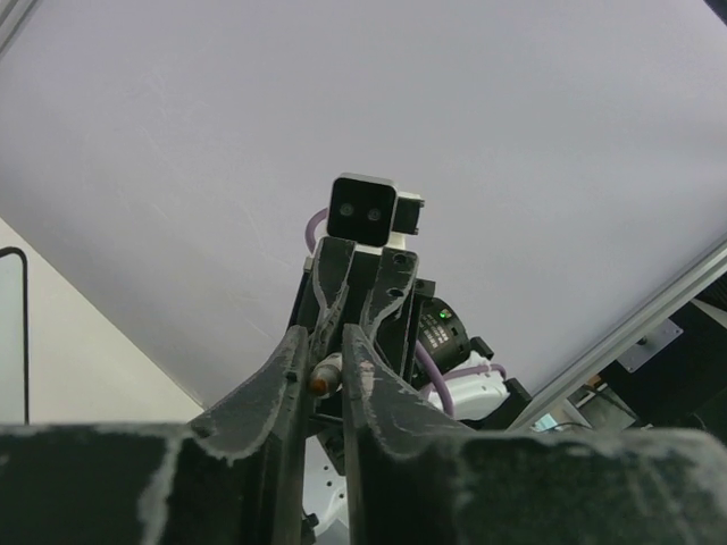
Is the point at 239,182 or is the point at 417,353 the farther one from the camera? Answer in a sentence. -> I'd go with the point at 239,182.
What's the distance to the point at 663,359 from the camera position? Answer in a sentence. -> It's roughly 899 mm from the lens.
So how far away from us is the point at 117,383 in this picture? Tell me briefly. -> Looks like 662 mm.
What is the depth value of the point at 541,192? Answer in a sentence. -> It's about 773 mm away.
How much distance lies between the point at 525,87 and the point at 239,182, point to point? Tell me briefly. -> approx 458 mm
